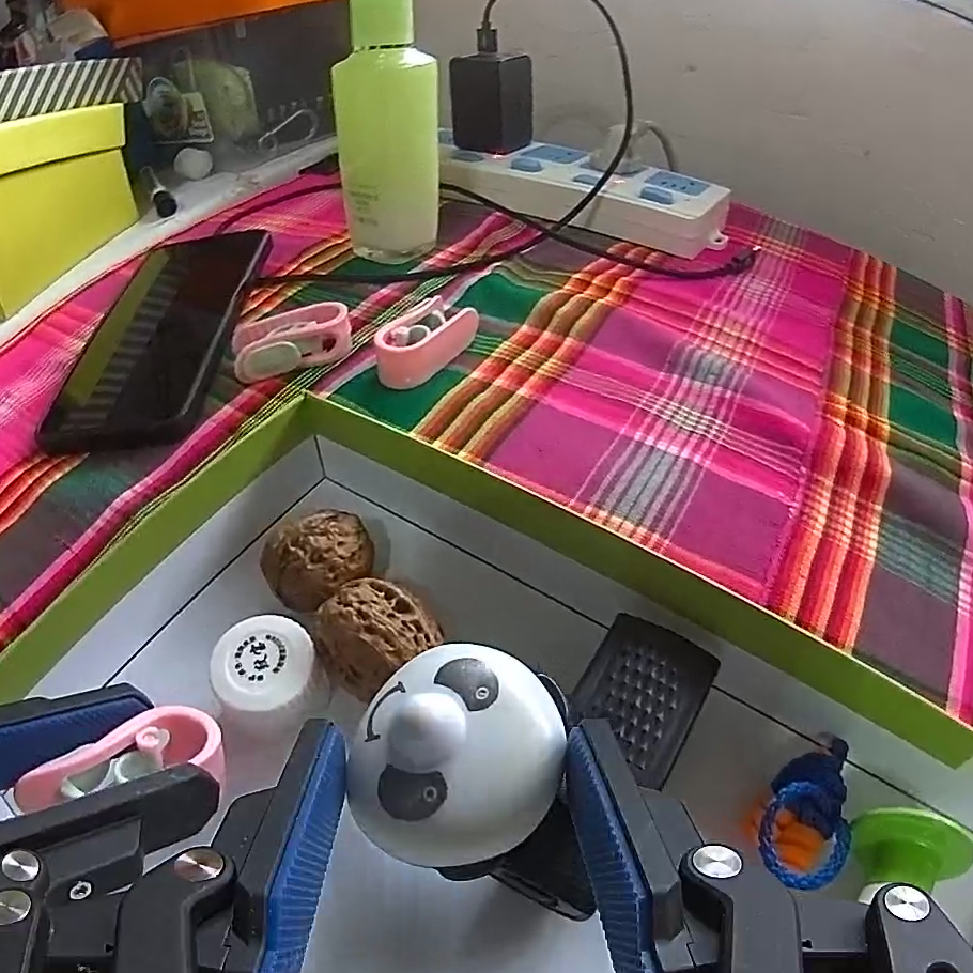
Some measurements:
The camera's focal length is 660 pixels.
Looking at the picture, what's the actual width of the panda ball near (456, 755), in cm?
Approximately 3.9 cm.

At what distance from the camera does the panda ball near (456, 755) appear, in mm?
It's roughly 112 mm from the lens.

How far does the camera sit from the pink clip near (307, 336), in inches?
9.4 in from the camera.

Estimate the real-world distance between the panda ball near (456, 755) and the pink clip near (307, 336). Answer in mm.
About 186 mm apart.

